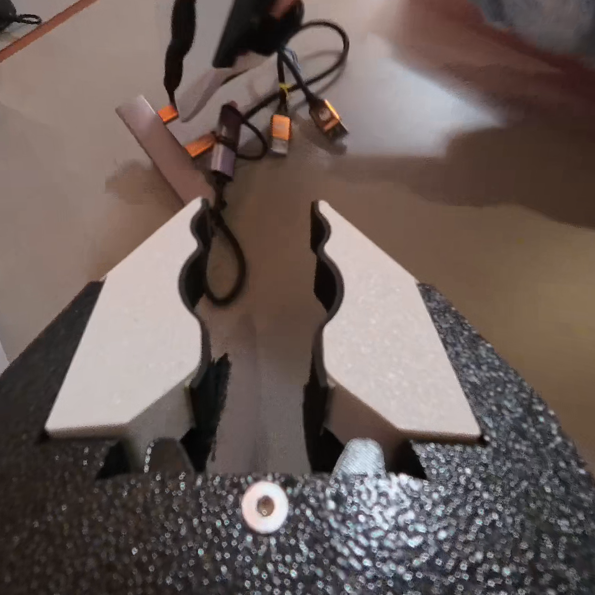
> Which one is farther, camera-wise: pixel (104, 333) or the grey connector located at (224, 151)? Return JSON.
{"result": "grey connector located at (224, 151)"}
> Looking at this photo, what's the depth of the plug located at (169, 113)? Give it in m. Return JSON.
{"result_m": 0.238}
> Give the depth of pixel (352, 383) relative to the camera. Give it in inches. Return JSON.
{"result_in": 2.9}
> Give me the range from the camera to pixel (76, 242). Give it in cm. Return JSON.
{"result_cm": 23.4}
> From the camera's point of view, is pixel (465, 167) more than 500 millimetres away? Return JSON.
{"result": false}
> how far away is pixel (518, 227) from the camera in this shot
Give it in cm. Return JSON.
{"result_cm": 21.4}
